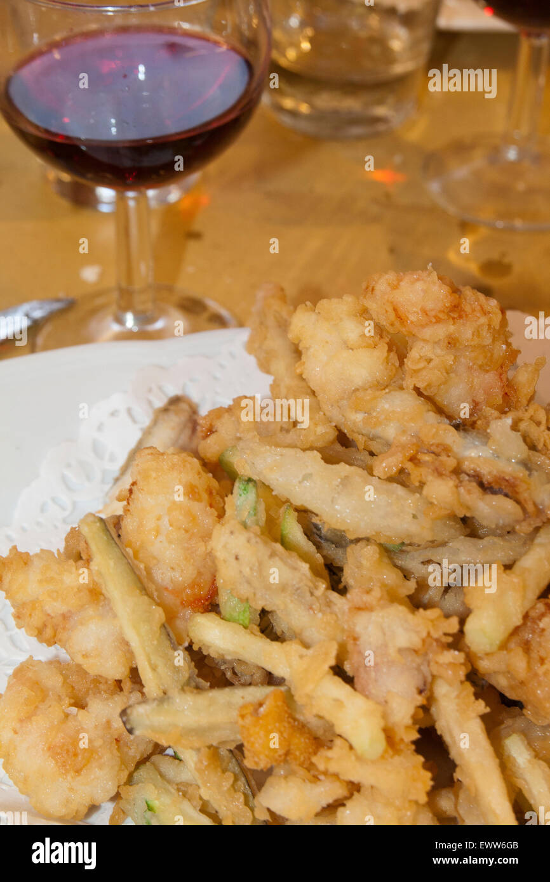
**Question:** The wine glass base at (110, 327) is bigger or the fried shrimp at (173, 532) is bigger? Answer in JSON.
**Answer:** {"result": "wine glass base"}

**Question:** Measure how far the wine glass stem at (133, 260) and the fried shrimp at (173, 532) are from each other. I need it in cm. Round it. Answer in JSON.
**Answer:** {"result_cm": 20}

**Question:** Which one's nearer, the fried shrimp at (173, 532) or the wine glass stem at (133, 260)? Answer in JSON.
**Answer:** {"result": "fried shrimp"}

